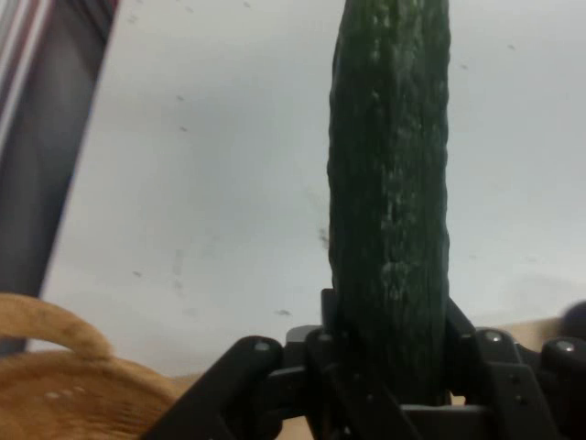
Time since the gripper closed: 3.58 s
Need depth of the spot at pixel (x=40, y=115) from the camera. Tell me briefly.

20.0 inches.

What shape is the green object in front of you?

Long and roughly cylindrical

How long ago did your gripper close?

3.58 s ago

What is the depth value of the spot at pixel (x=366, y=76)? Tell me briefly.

I'd say 5.4 inches.

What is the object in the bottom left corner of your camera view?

It is a light brown wicker basket with a handle.

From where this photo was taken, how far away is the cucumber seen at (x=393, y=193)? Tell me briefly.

About 5.3 inches.

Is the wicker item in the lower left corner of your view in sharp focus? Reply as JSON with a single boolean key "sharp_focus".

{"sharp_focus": false}

